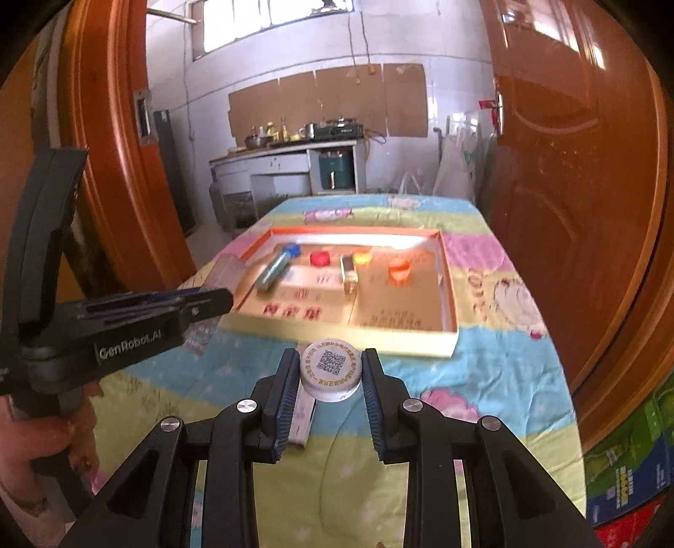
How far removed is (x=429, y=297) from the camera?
0.984 ft

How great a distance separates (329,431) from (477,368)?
0.485 feet

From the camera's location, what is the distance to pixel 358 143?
1.532 metres

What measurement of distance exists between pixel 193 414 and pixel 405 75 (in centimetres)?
232.9

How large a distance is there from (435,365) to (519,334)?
0.117 meters

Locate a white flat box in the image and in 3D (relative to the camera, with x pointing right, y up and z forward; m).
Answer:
[301,417], at (-0.024, -0.103, 0.188)

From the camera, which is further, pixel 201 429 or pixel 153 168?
pixel 153 168

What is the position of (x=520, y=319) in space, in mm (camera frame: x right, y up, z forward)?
(228, -37, 253)

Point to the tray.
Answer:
[337, 335]

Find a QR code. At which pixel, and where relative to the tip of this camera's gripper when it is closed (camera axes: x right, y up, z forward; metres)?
[332,369], offset (-0.001, 0.000, -0.015)

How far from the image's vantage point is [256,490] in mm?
145

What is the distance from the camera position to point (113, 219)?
0.855ft

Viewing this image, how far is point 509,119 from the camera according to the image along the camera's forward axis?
62.9 centimetres

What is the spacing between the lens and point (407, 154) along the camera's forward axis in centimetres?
186.1

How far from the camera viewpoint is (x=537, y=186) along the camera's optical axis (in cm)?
55.1

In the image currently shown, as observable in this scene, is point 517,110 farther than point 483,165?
No

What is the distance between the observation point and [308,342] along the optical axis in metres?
0.266

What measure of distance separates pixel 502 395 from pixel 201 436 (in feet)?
0.765

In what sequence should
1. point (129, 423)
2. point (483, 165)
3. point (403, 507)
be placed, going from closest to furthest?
point (403, 507), point (129, 423), point (483, 165)

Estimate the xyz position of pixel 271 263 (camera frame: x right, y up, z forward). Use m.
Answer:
(-0.091, 0.037, 0.380)
